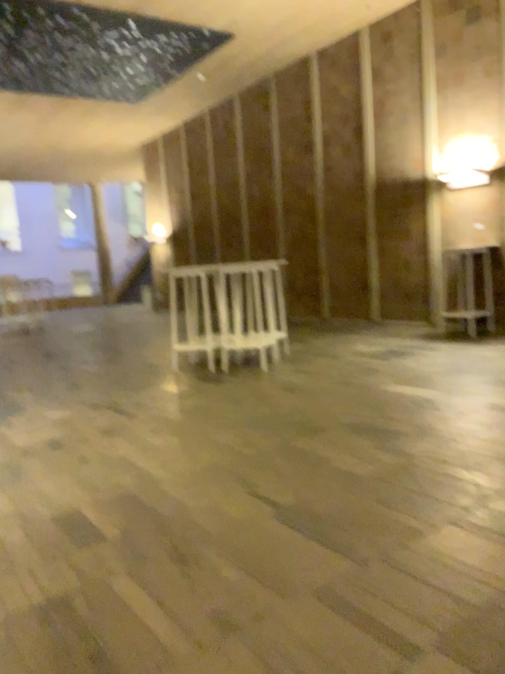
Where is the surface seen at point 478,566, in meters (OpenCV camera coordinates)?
(0.82, 0.85, 2.05)

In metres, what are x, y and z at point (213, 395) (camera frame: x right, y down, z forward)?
(-0.32, 0.55, 4.80)

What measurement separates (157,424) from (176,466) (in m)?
0.89

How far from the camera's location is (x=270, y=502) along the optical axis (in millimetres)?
2680

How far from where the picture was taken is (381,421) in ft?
12.5

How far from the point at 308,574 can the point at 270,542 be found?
0.28 m

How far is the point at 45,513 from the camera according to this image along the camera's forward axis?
270 cm

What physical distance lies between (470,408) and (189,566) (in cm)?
255

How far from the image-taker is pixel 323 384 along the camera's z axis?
4.89 m

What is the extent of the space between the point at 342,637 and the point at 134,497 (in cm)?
141

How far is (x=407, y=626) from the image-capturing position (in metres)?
1.74

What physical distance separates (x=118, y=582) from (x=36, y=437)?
2105 millimetres

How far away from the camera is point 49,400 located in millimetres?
4934

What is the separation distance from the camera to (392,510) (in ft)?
8.21

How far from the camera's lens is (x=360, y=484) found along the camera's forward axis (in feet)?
9.23

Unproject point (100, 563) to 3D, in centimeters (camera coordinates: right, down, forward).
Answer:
(-59, 92, 222)

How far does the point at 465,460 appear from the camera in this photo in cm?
303

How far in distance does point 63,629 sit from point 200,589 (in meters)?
0.46
